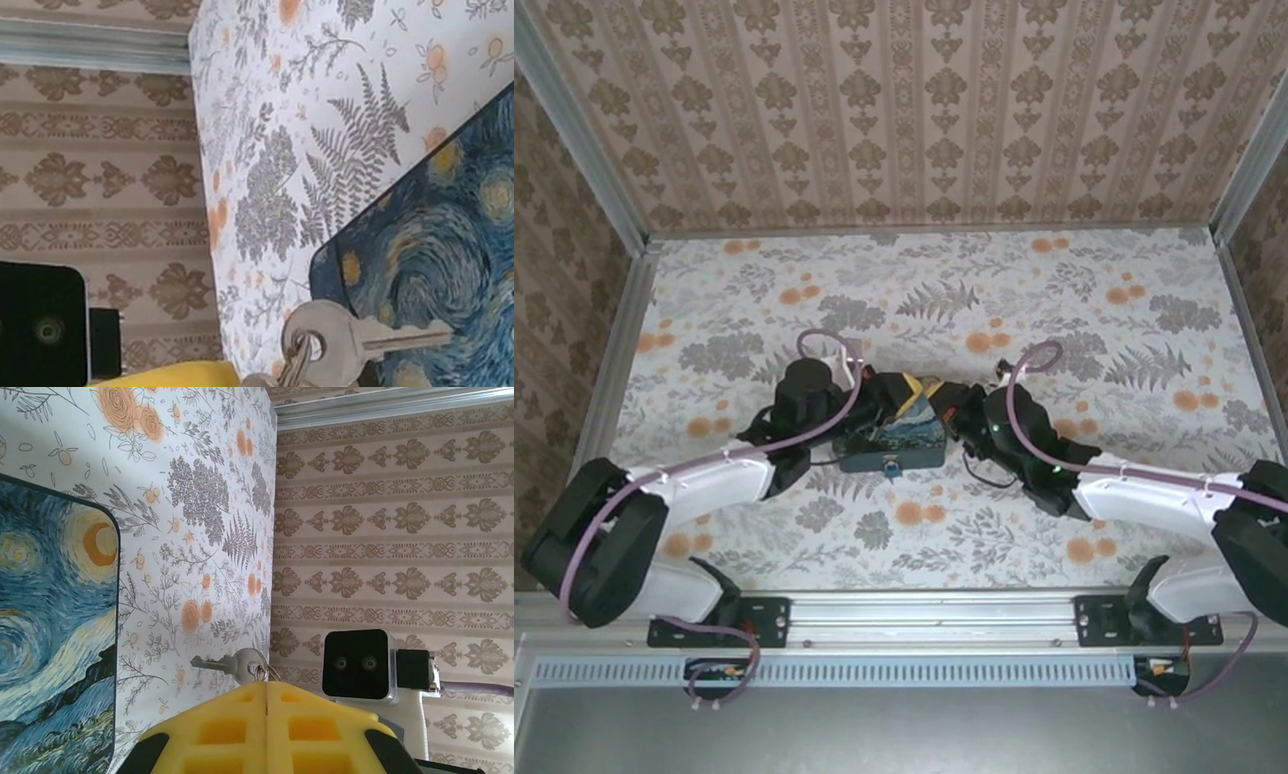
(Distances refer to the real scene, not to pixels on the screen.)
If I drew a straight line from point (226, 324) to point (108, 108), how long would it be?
334 mm
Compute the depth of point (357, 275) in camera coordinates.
233 mm
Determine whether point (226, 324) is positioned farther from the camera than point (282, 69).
Yes
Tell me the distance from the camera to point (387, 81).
351 mm
